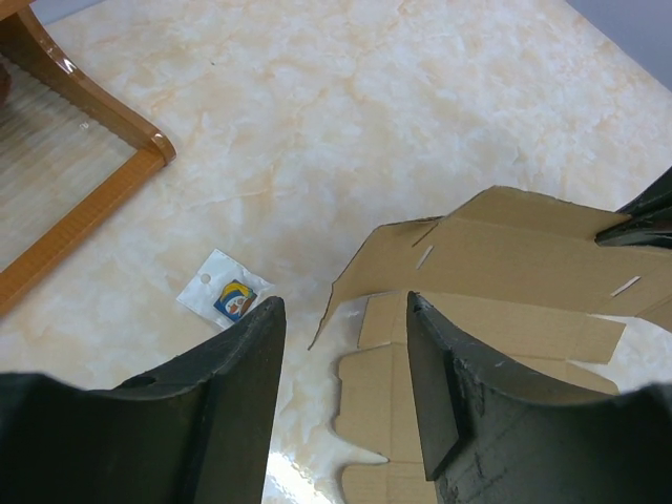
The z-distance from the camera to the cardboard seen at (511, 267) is 30.3 centimetres.
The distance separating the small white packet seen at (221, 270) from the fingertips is 20.7 centimetres.
